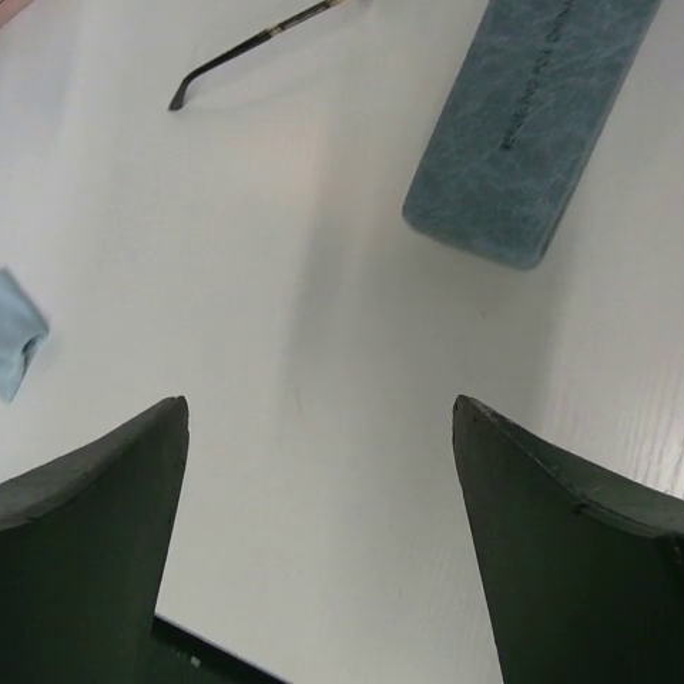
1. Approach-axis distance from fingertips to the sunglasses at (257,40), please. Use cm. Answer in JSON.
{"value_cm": 24.7}
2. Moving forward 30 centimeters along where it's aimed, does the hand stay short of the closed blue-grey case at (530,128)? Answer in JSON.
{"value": false}
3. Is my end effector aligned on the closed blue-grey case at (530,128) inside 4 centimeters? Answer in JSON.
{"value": false}
